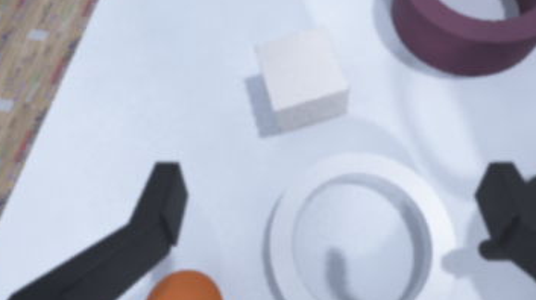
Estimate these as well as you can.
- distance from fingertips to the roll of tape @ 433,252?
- 134 mm.
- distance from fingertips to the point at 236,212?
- 159 mm.
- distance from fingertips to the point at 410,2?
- 170 mm.
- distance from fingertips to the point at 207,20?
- 231 mm.
